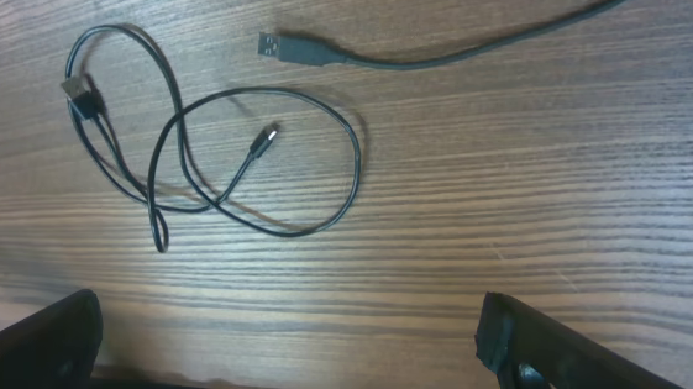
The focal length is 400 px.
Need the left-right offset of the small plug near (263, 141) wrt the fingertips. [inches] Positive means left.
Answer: 0.8
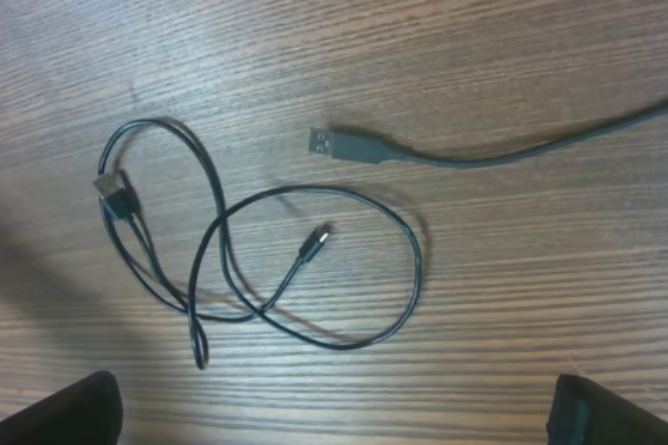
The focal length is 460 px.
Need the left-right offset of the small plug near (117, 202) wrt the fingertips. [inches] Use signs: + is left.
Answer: 5.5
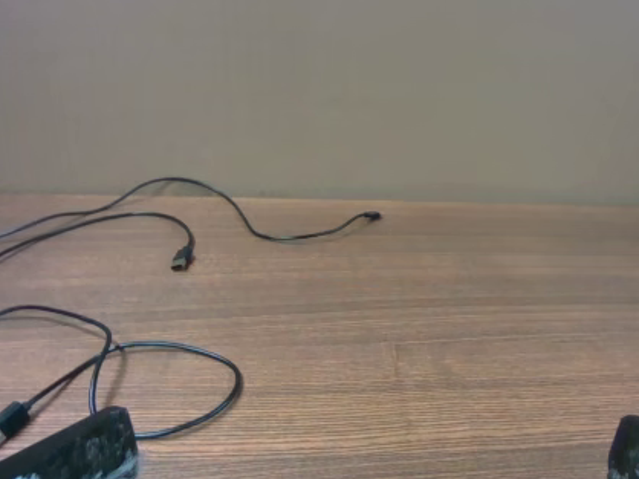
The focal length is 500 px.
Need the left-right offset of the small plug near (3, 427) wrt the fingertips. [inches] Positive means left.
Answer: 8.6
